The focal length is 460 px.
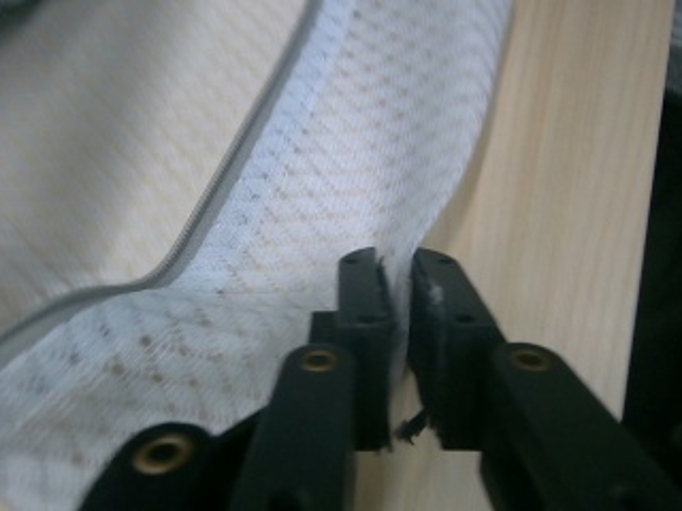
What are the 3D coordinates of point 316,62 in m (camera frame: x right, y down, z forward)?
(-0.007, -0.058, 0.140)

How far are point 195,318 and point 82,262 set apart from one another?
0.046 meters

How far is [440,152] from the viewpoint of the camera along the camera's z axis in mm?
129

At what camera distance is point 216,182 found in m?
0.128

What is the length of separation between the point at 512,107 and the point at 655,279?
10.3 cm

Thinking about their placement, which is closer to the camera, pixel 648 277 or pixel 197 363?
pixel 197 363

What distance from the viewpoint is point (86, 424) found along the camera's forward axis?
86 millimetres

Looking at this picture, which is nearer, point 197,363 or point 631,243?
point 197,363

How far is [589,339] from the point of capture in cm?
11.8

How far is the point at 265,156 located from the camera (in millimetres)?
131

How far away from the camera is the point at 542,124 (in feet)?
0.455

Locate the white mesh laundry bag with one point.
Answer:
(312, 213)

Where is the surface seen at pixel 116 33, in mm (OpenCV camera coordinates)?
(-68, -67, 141)

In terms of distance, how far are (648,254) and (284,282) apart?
0.167 m

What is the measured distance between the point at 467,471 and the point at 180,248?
8.9 centimetres

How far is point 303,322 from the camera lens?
3.75 inches

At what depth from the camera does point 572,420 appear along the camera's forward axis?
0.054 m

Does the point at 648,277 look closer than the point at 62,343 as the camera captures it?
No
